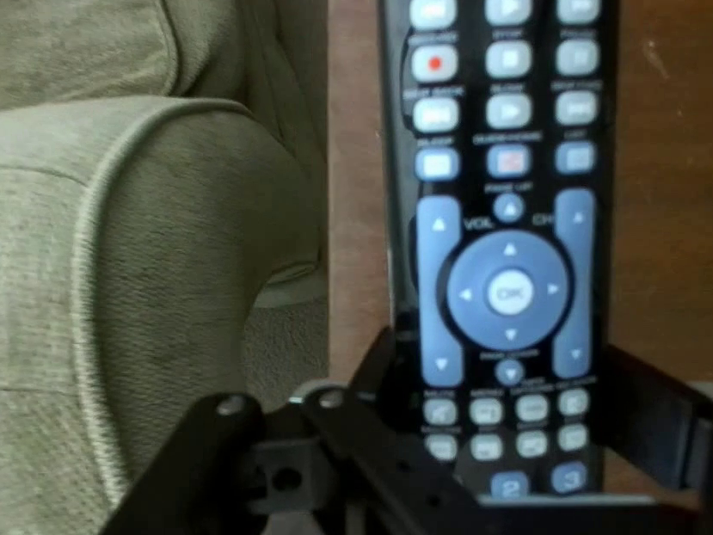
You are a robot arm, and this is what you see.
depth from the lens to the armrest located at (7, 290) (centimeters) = 24.0
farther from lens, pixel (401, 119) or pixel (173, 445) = pixel (401, 119)
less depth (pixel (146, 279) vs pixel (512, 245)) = pixel (512, 245)
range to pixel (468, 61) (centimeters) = 13.5
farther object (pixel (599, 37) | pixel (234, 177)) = pixel (234, 177)
